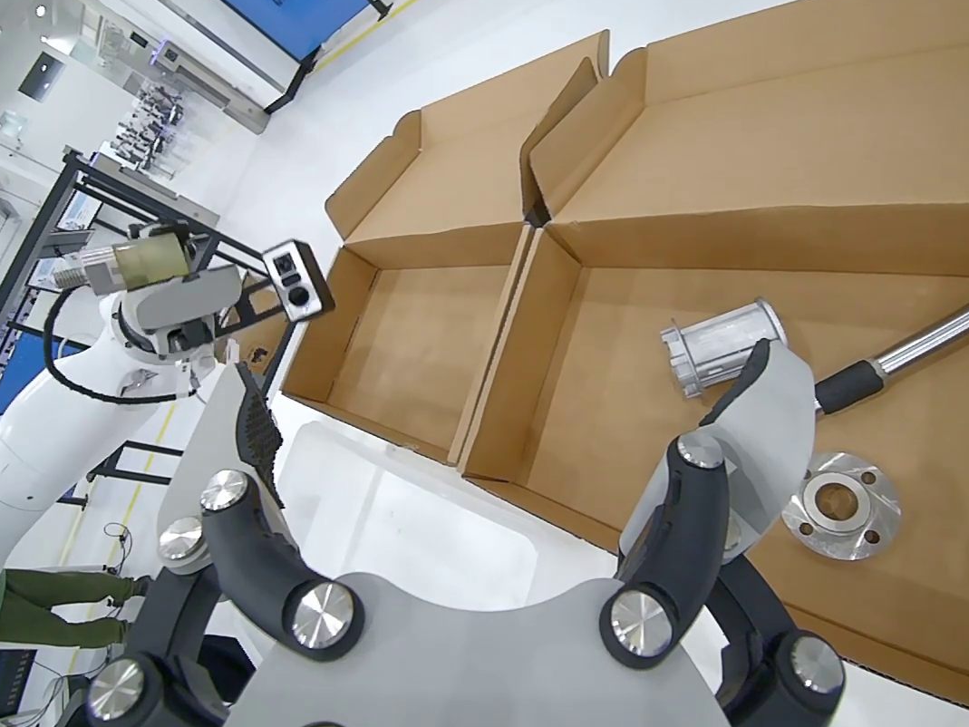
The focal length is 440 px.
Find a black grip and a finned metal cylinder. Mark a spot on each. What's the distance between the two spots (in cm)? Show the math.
Black grip: pixel (850, 387), depth ≈ 23.2 cm
Finned metal cylinder: pixel (721, 346), depth ≈ 25.7 cm
Gap in the image plane ≈ 6.8 cm
Depth gap = 25.7 - 23.2 = 2.5 cm
Distance = √(gap in the image plane² + depth gap²) = √(6.8² + 2.5²) = 7.2 cm
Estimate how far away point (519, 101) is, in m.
0.52
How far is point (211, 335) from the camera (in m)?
0.30
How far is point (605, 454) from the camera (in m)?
0.32
